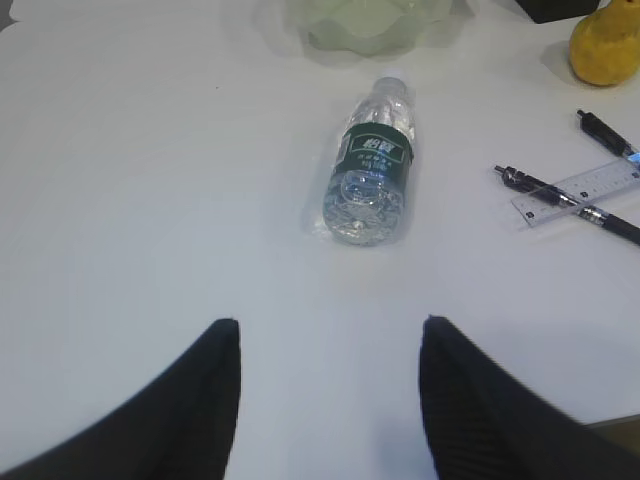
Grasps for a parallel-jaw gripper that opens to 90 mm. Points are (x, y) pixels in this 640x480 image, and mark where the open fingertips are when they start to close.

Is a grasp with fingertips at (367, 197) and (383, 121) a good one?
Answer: No

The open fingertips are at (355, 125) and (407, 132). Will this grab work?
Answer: No

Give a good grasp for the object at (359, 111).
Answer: [[333, 138], [426, 151]]

